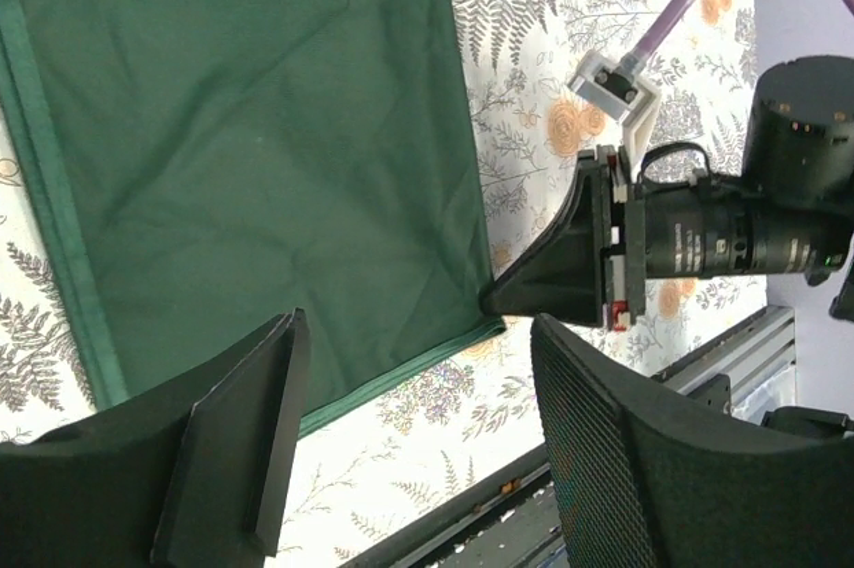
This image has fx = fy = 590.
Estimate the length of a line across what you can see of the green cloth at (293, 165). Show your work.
True size ≈ 24.9 cm
Edge pixels: (34, 206), (473, 137)
Size in the image = √((473 − 34)² + (206 − 137)²) = 444 px
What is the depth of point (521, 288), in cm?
37.9
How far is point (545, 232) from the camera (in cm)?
36.6
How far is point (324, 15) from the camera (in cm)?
32.1
